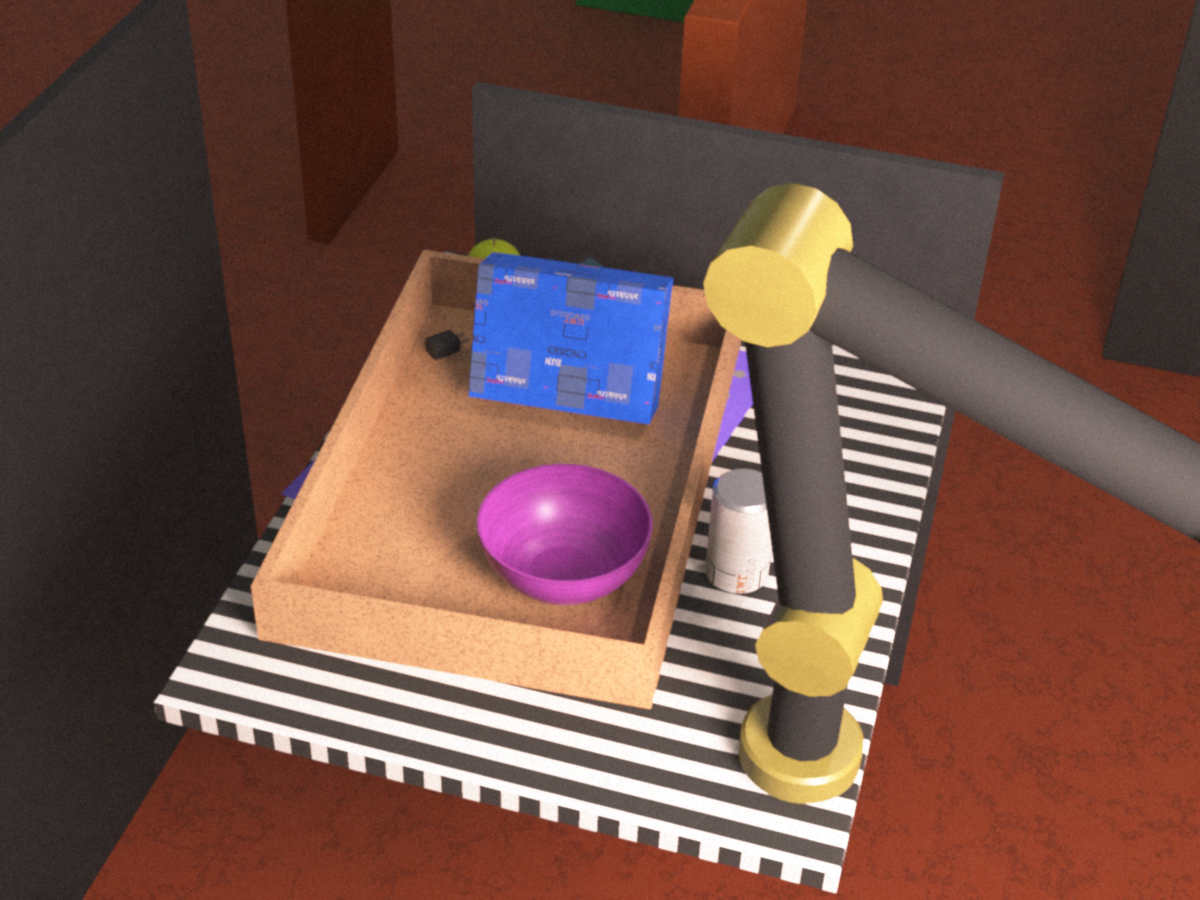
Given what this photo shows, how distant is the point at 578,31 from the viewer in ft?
14.452

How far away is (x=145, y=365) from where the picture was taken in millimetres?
2279

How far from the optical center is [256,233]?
3680mm

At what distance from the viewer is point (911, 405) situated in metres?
2.079

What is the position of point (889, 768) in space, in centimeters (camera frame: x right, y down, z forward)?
(43.4, 47.8, 264.2)

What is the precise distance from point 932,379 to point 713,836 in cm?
50.8

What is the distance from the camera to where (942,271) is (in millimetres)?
2272

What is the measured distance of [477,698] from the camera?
1713mm

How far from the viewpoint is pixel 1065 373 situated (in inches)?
52.54

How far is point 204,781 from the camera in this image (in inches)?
101.82

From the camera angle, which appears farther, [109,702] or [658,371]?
[109,702]

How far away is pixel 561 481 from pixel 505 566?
0.161 metres

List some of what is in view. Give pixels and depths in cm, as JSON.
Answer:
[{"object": "can", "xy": [738, 533], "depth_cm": 177.2}, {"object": "plug", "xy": [444, 344], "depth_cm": 210.4}]

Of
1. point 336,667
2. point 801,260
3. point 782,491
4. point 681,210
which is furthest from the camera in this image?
point 681,210

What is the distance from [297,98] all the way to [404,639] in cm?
197.5

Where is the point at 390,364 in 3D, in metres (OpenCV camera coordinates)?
(-0.244, -0.099, 2.049)

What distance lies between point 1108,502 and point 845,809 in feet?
5.420

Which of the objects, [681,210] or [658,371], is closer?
[658,371]
